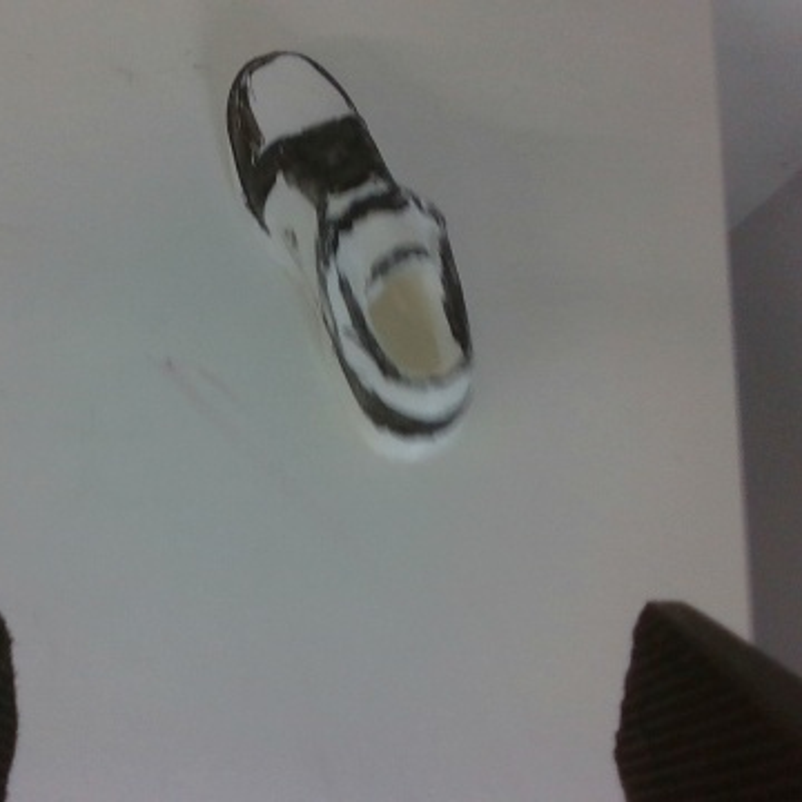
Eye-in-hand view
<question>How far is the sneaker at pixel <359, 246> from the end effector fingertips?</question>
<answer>0.23 metres</answer>
